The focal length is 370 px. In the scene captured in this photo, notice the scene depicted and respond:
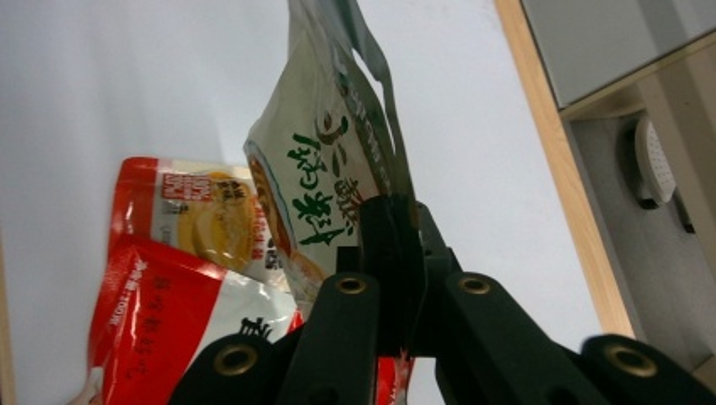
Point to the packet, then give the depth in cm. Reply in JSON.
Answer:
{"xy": [333, 172], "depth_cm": 10.9}

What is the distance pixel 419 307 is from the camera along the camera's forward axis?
0.08 metres

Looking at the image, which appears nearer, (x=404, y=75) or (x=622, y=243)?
(x=404, y=75)

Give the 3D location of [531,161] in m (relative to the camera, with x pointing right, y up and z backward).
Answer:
(0.203, 0.048, -0.426)

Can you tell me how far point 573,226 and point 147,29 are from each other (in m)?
0.49

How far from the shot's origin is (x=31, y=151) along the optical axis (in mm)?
225

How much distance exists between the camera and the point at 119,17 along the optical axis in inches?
10.50

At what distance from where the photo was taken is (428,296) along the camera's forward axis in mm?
76

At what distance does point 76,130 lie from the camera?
23.7 centimetres

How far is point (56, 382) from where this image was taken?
203 mm

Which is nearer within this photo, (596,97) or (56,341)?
(56,341)

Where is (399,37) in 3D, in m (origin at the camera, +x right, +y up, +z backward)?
(0.044, 0.173, -0.385)

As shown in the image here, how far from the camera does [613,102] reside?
4.630 feet

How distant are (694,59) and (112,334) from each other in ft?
4.98

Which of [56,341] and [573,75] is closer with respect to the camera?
[56,341]

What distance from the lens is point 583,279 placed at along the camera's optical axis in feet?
1.36

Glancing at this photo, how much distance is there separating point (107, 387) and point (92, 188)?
4.74 inches

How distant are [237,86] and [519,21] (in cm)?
43.3
